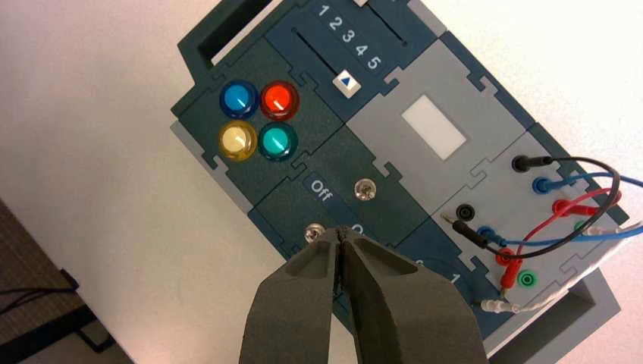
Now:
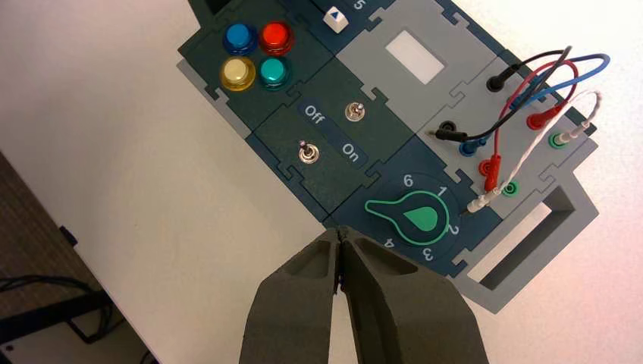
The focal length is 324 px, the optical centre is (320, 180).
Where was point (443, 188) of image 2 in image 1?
[456, 275]
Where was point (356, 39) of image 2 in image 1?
[369, 105]
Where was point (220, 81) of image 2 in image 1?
[218, 148]
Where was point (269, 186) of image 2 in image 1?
hidden
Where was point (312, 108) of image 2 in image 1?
[319, 184]
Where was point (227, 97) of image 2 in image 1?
[226, 166]
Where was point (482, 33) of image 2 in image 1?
[512, 102]
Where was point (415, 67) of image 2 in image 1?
[434, 140]
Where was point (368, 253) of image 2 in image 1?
on the gripper
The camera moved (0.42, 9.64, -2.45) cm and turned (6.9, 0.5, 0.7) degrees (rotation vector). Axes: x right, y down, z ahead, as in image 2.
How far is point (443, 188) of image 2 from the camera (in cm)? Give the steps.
Same point in image 1: (456, 275)
Lens distortion: small
Without the rotation = (456, 275) rotated by (-6.9, -0.5, -0.7) degrees = (460, 317)
Disparity in y = 317 − 188 = 129 px
Pixels from centre = 317 − 180 = 137 px
Depth = (focal length × move down − pixels from centre × move ahead) ÷ disparity = (324 × 9.64 − 137 × (-2.45)) ÷ 129 = (3123.36 − (-335.65)) ÷ 129 = 3459.01 ÷ 129 = 26.8 cm
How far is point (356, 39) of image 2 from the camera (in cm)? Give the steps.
Same point in image 1: (369, 105)
Lens distortion: small
Without the rotation = (369, 105) rotated by (-6.9, -0.5, -0.7) degrees = (364, 145)
Disparity in y = 145 − 39 = 106 px
Pixels from centre = 145 − 180 = -35 px
Depth = (focal length × move down − pixels from centre × move ahead) ÷ disparity = (324 × 9.64 − (-35) × (-2.45)) ÷ 106 = (3123.36 − 85.75) ÷ 106 = 3037.61 ÷ 106 = 28.7 cm
